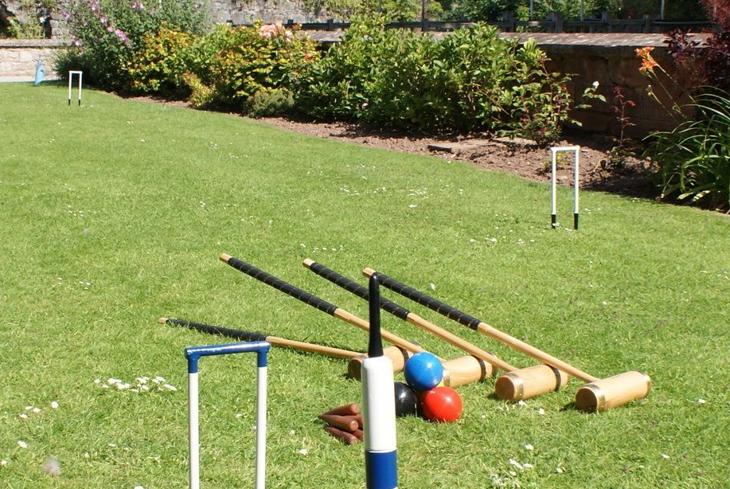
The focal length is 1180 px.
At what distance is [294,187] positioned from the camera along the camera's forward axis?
10553 mm

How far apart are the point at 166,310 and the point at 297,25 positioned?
14073 millimetres

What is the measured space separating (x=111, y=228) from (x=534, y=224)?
3.15m

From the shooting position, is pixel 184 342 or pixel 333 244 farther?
pixel 333 244

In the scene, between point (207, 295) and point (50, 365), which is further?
point (207, 295)

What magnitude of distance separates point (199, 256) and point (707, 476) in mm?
4335

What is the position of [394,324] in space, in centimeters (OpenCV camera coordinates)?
(16, 43, 625)

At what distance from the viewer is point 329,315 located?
637 cm

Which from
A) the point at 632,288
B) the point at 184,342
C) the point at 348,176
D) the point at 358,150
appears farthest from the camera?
the point at 358,150

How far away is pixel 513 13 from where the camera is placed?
28710mm

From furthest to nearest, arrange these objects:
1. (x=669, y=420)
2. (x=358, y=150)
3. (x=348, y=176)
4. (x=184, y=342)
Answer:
(x=358, y=150)
(x=348, y=176)
(x=184, y=342)
(x=669, y=420)

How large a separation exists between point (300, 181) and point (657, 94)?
11.8 ft

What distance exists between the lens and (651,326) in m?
6.20

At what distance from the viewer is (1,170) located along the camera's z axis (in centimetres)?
1141

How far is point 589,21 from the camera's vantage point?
76.9 feet

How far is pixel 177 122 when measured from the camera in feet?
52.4

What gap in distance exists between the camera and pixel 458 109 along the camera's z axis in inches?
544

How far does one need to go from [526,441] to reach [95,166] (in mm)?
7843

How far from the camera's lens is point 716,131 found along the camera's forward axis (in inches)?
385

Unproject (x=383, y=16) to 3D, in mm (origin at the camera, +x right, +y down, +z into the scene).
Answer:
(253, -3177, 16703)

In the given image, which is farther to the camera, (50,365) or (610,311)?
(610,311)

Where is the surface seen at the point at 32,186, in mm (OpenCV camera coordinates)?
(-2952, -508, 10484)

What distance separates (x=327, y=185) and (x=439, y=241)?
264 cm
